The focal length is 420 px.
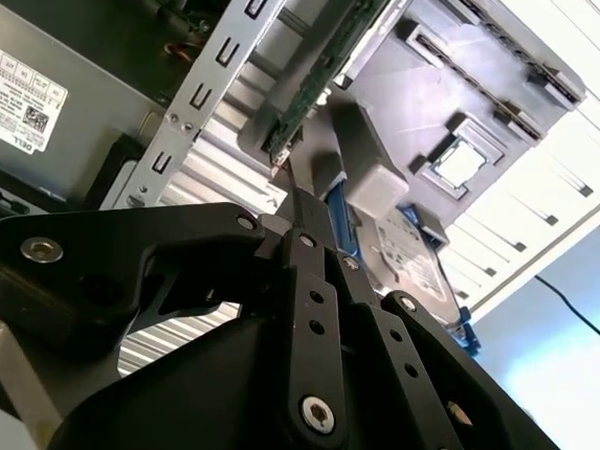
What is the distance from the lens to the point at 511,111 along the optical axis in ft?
1.088

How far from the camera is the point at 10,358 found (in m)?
0.066

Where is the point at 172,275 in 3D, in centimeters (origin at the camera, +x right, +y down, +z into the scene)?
(-3.0, 1.2, 9.7)

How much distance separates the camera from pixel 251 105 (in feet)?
1.143

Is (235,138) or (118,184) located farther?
(235,138)

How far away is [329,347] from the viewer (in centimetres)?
7.8

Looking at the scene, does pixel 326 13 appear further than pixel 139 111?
Yes

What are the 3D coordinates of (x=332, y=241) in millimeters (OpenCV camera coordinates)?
(10, 5, 135)

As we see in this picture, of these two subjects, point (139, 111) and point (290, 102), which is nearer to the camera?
point (139, 111)

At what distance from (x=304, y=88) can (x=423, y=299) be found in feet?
0.557

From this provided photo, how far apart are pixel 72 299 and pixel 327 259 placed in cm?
7.5

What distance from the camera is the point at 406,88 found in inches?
13.20

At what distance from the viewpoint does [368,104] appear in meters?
0.341

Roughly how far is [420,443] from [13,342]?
0.067m

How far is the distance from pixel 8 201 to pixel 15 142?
0.099 ft

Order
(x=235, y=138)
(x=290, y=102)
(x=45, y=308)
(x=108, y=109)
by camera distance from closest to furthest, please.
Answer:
1. (x=45, y=308)
2. (x=108, y=109)
3. (x=290, y=102)
4. (x=235, y=138)

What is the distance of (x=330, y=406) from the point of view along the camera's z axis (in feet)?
0.212

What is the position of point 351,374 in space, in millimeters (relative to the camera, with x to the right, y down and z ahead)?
(11, 31, 86)

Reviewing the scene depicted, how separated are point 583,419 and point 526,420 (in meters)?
2.334

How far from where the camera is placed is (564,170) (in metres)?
0.386

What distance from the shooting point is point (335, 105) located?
1.122 ft

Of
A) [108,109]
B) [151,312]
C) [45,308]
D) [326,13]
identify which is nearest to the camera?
[45,308]

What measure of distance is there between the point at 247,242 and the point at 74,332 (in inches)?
2.05
